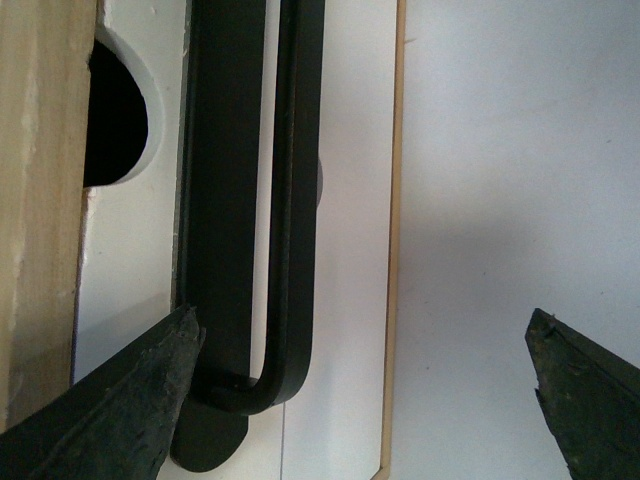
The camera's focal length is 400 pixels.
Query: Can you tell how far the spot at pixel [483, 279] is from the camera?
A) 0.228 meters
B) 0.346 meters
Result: A)
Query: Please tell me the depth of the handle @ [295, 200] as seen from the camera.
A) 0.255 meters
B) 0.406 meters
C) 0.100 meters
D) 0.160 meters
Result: C)
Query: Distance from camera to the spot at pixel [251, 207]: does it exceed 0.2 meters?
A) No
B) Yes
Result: A)
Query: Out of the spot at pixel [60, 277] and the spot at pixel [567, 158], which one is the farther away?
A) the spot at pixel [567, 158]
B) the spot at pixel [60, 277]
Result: A)
